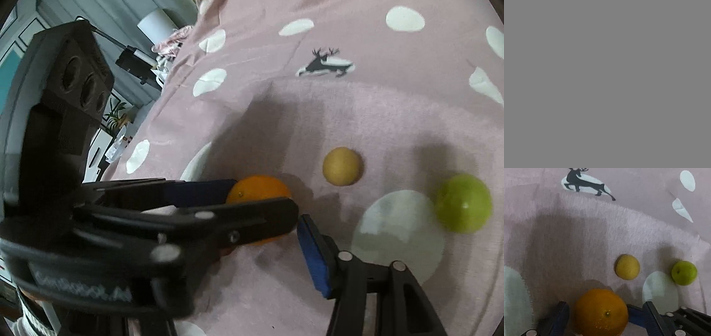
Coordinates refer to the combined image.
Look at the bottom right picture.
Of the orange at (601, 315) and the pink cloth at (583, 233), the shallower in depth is the orange.
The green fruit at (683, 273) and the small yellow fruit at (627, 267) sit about 87 mm from each other.
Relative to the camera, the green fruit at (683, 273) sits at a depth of 181 mm.
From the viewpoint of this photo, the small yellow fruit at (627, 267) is 153 mm away.
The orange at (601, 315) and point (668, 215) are 204 mm apart.
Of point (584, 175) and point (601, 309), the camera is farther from point (584, 175).
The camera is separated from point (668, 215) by 235 mm.
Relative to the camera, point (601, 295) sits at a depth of 113 mm.
